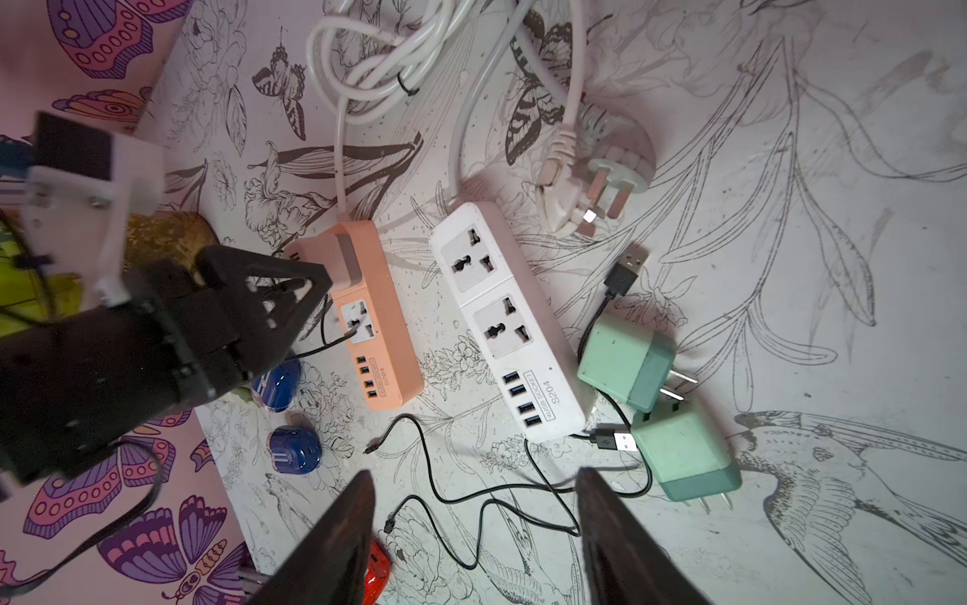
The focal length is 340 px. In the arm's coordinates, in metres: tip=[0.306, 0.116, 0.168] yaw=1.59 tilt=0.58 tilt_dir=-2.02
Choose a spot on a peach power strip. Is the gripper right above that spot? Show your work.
Peach power strip: at (347, 248)
Where the gripper would land: (588, 342)
Error right in the image ~ -0.193 m
Error up in the image ~ 0.046 m
Image right, in the arm's axes = (cos(yaw), sin(yaw)) = (cos(1.59), sin(1.59)) = (-0.019, 1.000)
Image up, in the arm's axes = (-sin(yaw), cos(yaw)) = (-1.000, -0.019)
Move = error right * image right + error up * image up = -0.193 * (-0.019, 1.000) + 0.046 * (-1.000, -0.019) = (-0.042, -0.194) m
Goal = tip + move = (0.306, 0.116) + (-0.042, -0.194) = (0.264, -0.078) m
Distance to move = sqrt((-0.042)**2 + (-0.194)**2) = 0.198 m
Lined up (within 0.02 m)? 0.198 >= 0.02, so no
